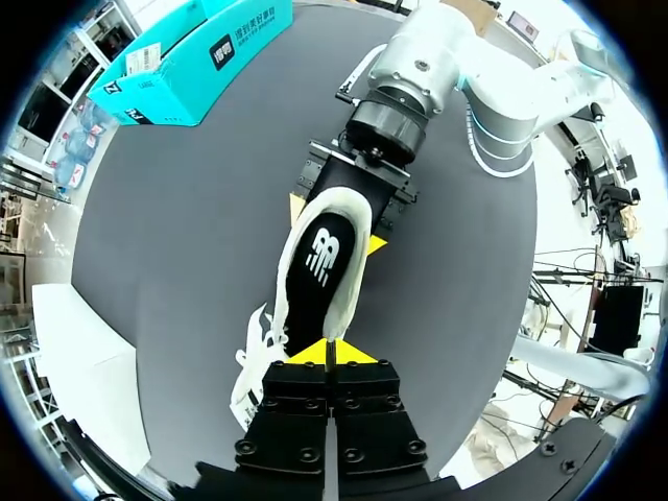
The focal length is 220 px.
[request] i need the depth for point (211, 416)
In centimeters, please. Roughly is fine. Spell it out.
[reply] twenty-five centimetres
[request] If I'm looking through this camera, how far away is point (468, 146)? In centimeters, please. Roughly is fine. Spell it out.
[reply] thirty-one centimetres
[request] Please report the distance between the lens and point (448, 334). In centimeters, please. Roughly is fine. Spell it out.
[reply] twenty-nine centimetres
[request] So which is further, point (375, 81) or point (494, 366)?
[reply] point (494, 366)
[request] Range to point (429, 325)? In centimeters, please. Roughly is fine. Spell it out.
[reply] twenty-nine centimetres
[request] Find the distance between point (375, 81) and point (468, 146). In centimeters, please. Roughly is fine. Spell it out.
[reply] twenty-four centimetres
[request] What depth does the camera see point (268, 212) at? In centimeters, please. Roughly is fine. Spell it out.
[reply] twenty-eight centimetres
